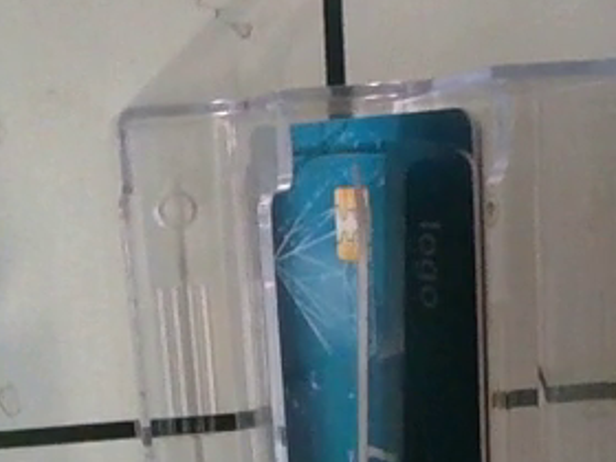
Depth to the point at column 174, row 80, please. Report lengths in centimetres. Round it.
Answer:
17 centimetres
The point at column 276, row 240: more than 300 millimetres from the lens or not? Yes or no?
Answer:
No
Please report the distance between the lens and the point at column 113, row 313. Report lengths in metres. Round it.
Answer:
0.18 metres
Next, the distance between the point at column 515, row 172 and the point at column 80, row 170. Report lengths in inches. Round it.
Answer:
3 inches
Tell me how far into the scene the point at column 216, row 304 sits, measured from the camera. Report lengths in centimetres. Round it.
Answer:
18 centimetres
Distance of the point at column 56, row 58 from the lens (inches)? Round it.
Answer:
7 inches
